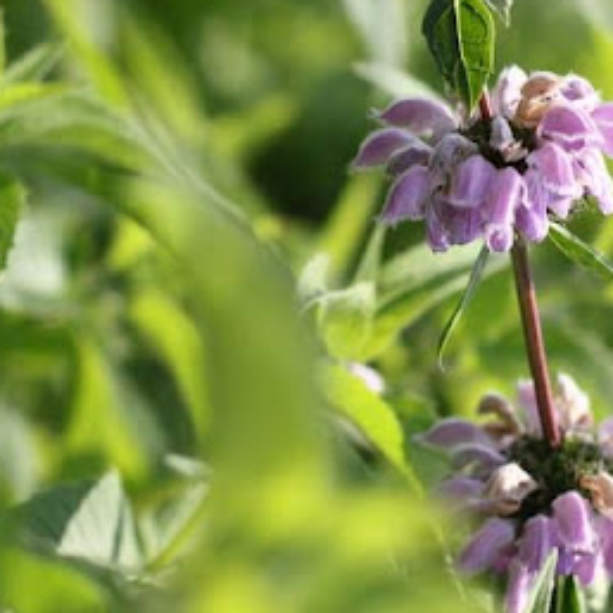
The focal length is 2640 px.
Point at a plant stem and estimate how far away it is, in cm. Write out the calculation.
Location: (535, 343)
Edge pixels: (516, 241), (554, 445)
Size in the image = √((554 - 516)² + (445 - 241)²) = 208 px
Physical size ≈ 3.0 cm
Distance = focal length · physical size / size in the image = 2640 · 3.0 / 208 = 38.1 cm
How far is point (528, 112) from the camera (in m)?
0.381
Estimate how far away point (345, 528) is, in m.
0.290
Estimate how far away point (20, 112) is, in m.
0.424
